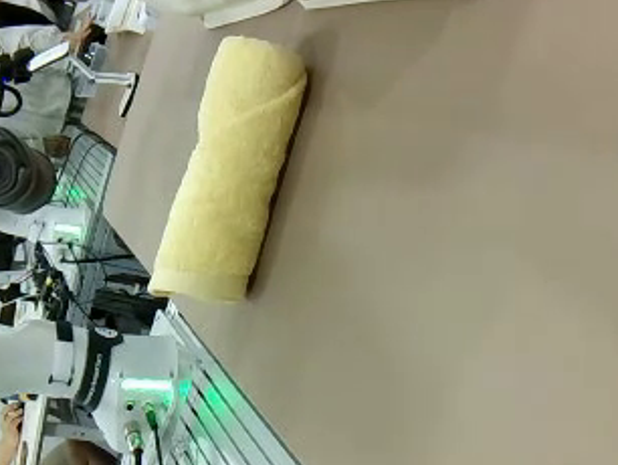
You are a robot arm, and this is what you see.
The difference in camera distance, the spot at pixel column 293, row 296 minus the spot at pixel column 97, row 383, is -0.512 meters.
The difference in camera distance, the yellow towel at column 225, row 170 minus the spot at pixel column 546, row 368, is 0.257 meters.
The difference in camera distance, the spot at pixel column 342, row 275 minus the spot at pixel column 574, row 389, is 0.189 meters.
